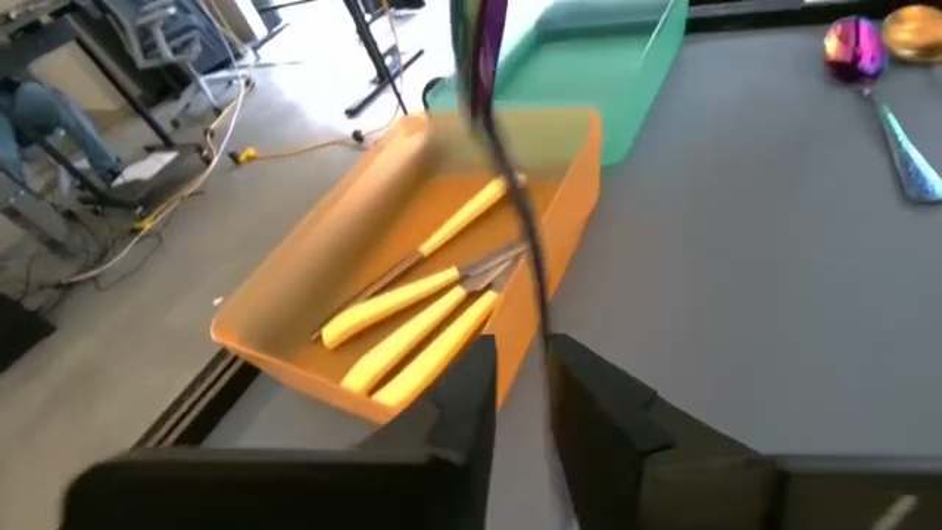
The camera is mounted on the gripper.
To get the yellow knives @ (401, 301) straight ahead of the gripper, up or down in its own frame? Down.
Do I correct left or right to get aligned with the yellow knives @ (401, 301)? Left.
